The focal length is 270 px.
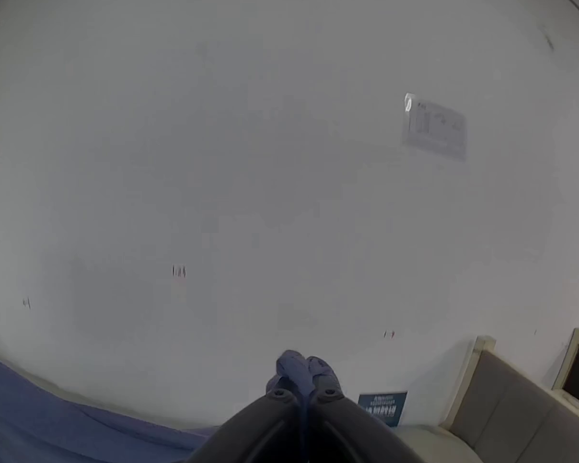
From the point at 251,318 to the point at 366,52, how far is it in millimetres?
833

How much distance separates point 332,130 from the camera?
2.259ft

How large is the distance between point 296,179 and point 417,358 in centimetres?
65.3

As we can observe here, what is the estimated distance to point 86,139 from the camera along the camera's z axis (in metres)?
0.65

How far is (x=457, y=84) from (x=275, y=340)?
0.98 meters

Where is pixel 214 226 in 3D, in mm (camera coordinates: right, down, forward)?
(-191, -14, 679)

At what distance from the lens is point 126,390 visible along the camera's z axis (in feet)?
2.19

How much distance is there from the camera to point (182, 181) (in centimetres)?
67.1

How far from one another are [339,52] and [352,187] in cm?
41.0

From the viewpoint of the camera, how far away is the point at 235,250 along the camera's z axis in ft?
2.24

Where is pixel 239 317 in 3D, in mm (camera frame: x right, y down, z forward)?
(-134, 224, 689)

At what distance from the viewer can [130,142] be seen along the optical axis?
2.161ft

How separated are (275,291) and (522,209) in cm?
89.5

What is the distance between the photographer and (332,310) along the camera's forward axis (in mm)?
703

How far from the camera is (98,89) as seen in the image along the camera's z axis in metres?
0.64

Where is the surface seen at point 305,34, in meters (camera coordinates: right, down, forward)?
(0.036, -0.582, 0.673)

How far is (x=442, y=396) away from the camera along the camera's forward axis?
73.5cm

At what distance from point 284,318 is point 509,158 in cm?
92.0
